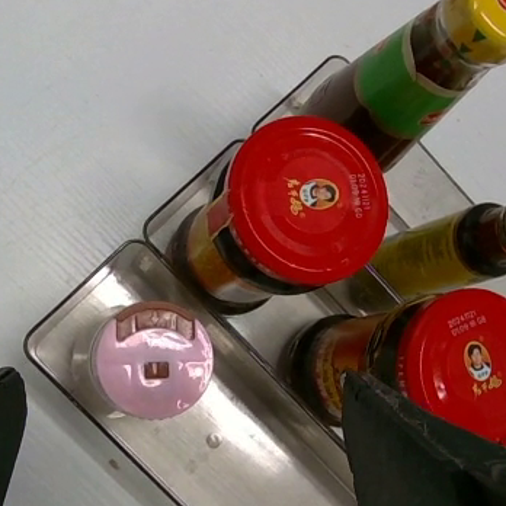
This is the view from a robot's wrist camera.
Q1. What lateral offset do the fingertips have to make up to be aligned with the slim yellowish bottle at [445, 247], in mm? Format: JSON Count left as positive.
A1. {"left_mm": -124}

Q2. How far ahead, along the approach direction, is the yellow-capped green-labelled bottle at [409, 79] from the gripper fingers, in mm? Format: JSON
A2. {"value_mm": 122}

Q3. Is the separation between the pink-capped bottle at [151, 361] and the tool tip below 100 millimetres? Format: JSON
A3. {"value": true}

Q4. How far do I need to slide sideways to line up with the yellow-capped green-labelled bottle at [409, 79], in mm? Format: JSON Count left as positive.
A4. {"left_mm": -82}

Q5. i need the depth for the slim yellowish bottle at [445, 247]
[mm] Format: JSON
A5. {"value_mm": 278}

